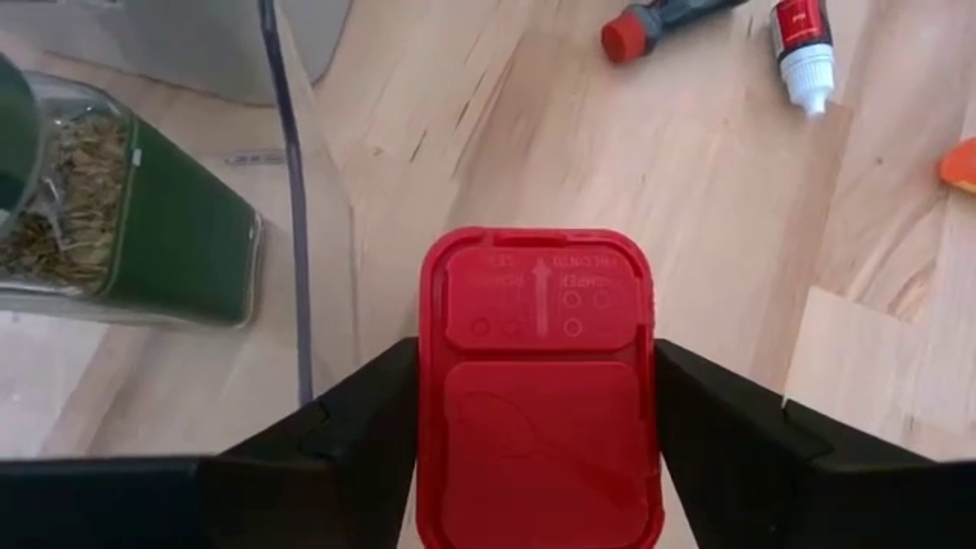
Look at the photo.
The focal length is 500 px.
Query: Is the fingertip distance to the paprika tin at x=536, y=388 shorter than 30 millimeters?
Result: yes
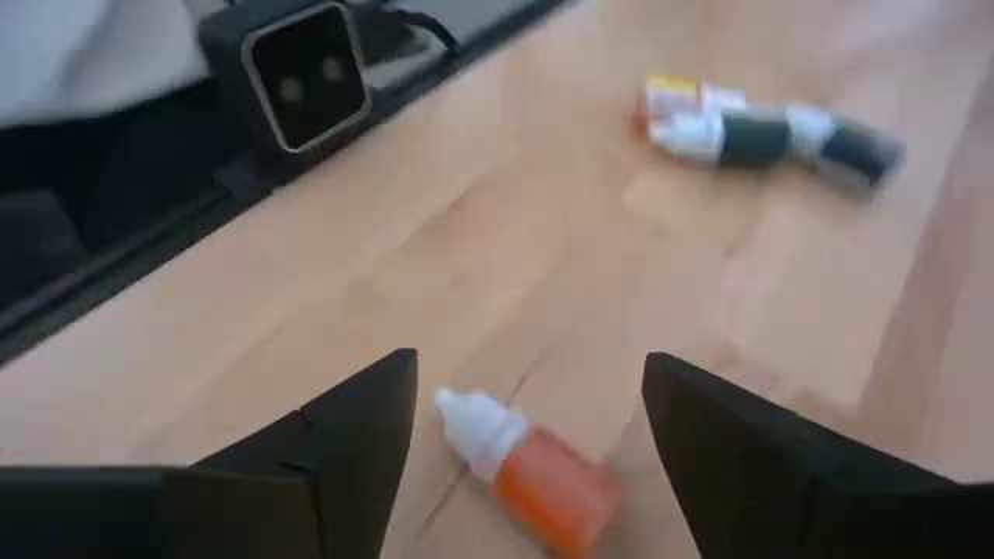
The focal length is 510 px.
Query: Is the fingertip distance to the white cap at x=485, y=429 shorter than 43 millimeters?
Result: yes
